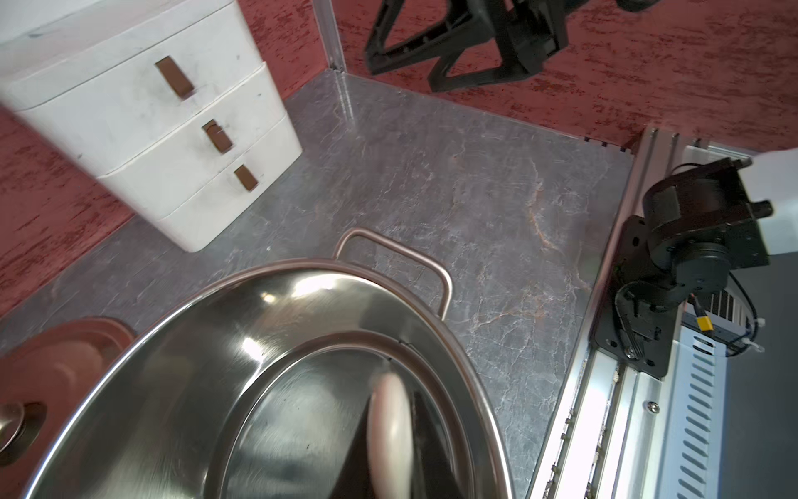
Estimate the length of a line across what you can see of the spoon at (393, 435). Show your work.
Actual size ≈ 1.2 cm
Edges: (366, 437), (412, 435)
Apparent size = √((412 - 366)² + (437 - 435)²) = 46 px
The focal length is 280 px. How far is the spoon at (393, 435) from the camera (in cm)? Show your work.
Distance = focal length · actual size / apparent size = 280 · 1.2 / 46 = 7.3 cm
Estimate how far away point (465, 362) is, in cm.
16.6
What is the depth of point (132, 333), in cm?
38.8
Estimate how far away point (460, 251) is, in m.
0.40
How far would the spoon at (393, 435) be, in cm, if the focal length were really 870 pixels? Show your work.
Distance = focal length · actual size / apparent size = 870 · 1.2 / 46 = 22.7 cm
